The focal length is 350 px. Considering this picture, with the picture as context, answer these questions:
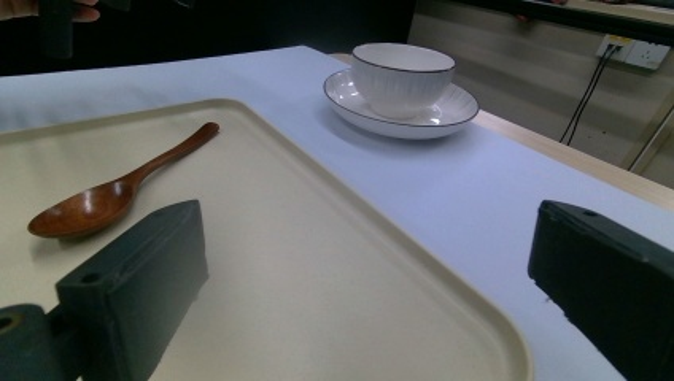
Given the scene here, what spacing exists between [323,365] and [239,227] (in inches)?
4.46

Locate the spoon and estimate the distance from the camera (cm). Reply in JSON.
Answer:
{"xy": [112, 194], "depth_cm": 24.6}

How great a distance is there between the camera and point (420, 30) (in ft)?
5.219

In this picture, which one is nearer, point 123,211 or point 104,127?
point 123,211

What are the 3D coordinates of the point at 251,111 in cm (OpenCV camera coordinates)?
(-9.0, -8.4, 37.0)

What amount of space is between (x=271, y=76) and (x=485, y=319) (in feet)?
1.404

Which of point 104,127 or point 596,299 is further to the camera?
point 104,127

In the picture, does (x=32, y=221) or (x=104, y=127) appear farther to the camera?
(x=104, y=127)

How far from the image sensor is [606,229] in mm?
71

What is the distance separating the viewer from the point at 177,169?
0.968 ft

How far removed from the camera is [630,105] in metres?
1.160

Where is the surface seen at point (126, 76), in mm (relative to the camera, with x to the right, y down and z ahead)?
(-284, -153, 464)

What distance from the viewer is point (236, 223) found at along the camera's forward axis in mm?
248

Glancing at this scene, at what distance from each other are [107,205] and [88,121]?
144mm

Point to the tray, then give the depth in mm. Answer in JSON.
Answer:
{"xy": [318, 262], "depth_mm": 224}

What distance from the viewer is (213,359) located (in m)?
0.171

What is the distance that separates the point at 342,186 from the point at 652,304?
223 millimetres

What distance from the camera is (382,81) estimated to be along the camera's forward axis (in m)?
0.349

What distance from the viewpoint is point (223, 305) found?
0.195m
